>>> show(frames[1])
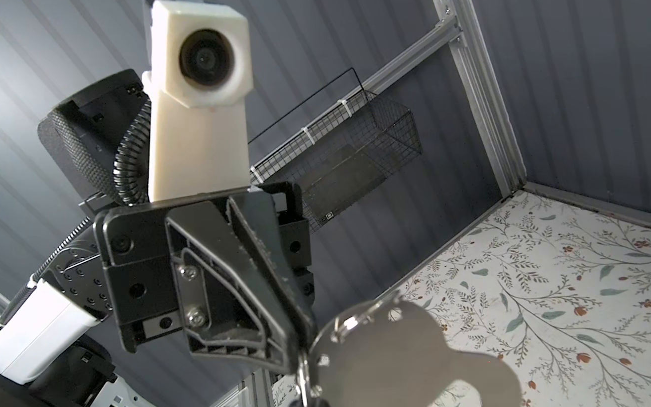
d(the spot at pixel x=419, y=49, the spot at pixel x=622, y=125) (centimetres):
35.5
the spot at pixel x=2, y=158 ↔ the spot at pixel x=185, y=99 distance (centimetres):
63.9
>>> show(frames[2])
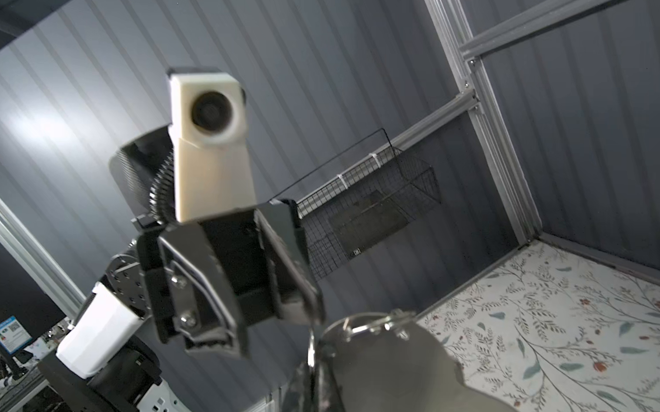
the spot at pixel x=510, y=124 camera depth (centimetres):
69.6
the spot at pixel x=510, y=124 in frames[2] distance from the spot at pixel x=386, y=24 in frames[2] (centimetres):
35.2
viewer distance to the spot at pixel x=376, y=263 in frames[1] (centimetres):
80.3
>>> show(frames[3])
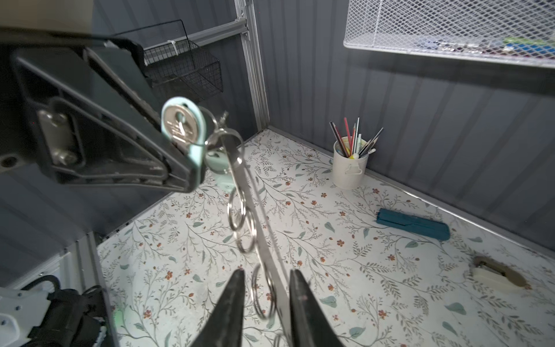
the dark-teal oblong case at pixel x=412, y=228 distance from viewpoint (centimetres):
45.3
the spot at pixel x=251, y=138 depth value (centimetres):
89.3
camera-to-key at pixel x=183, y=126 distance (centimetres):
8.7
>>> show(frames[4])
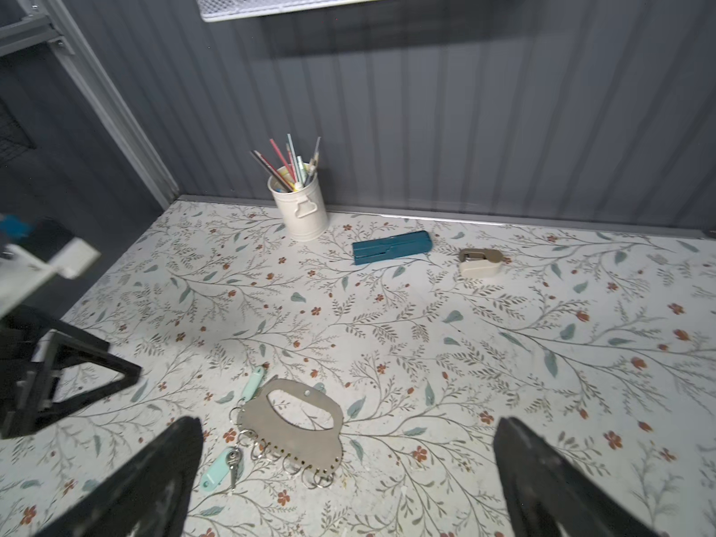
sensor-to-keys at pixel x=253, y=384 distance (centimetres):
43.5
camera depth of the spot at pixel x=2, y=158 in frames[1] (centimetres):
54.5
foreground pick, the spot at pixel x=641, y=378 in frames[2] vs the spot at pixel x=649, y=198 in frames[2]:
spot at pixel x=641, y=378 in frames[2]
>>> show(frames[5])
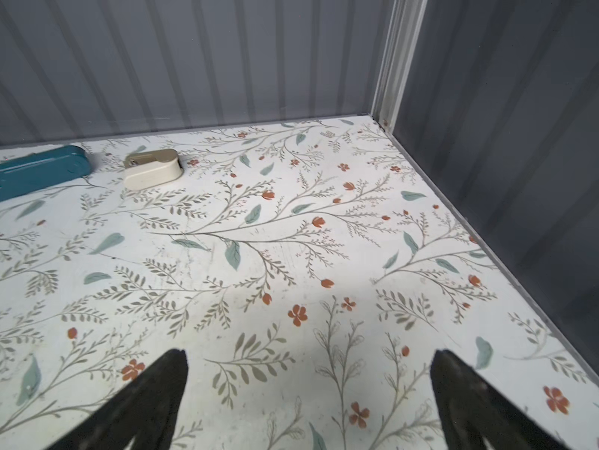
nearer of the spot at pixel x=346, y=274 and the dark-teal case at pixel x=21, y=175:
spot at pixel x=346, y=274
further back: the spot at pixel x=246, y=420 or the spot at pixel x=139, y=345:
spot at pixel x=139, y=345
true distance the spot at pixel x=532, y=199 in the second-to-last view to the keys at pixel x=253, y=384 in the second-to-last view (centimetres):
56.5
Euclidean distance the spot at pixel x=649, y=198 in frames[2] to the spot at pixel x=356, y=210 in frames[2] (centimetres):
49.9
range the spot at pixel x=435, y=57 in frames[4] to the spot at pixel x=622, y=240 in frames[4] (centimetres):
41.0
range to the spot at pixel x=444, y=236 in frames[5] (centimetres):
27.6
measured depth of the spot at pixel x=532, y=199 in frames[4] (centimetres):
56.6
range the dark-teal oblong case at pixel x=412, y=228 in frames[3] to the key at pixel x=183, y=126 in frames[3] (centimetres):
54.7
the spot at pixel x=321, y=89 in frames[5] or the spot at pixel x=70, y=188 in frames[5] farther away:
spot at pixel x=321, y=89 in frames[5]
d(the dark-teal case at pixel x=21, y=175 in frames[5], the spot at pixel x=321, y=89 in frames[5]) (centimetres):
43.1
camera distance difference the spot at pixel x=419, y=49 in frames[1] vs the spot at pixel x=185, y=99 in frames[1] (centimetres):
55.5
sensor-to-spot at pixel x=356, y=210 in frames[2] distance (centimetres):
69.3
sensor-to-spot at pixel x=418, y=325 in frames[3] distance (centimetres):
35.0
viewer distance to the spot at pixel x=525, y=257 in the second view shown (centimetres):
72.7
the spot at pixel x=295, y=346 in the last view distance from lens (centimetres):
20.4
